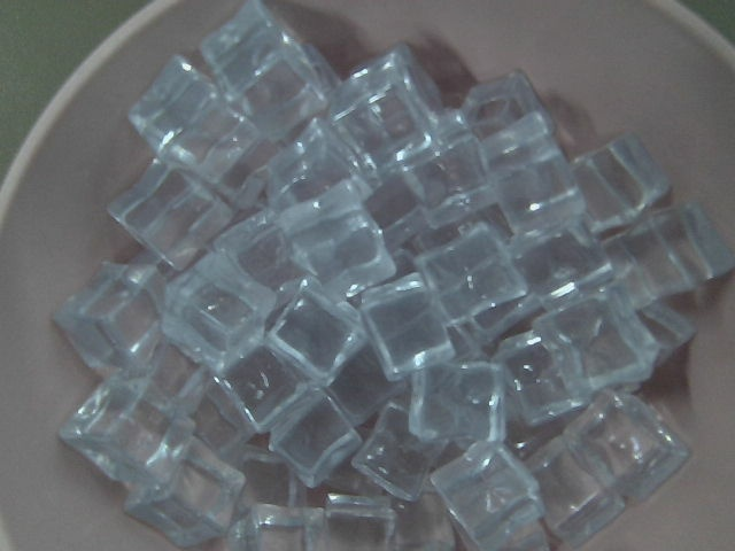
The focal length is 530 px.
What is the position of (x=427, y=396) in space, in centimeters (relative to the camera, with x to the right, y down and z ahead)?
(1.7, 3.3, 15.0)

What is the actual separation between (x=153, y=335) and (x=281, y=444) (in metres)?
0.048

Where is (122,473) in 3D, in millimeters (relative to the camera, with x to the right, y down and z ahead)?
(-66, 52, 142)

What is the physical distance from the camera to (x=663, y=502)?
15.7 centimetres

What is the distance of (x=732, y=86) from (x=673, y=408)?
0.094m

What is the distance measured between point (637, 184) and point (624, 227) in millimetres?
13

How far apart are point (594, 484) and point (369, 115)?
0.128 m

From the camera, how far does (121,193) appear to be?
5.70 inches

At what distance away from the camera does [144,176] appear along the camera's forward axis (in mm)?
142

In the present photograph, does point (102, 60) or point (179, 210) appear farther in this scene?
point (179, 210)

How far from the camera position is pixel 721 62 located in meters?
0.116

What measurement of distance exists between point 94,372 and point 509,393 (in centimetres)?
11.8

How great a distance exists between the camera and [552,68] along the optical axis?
0.490 feet

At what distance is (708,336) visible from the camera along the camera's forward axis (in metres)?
0.153

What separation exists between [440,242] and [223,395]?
0.077 m

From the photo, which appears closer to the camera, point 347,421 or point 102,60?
point 102,60

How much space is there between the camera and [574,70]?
14.6 centimetres

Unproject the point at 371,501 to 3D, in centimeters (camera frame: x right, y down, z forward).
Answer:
(0.1, 7.0, 16.8)

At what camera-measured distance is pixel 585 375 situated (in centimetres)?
14.7

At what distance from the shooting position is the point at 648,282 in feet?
0.494

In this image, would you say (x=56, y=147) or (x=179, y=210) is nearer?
(x=56, y=147)
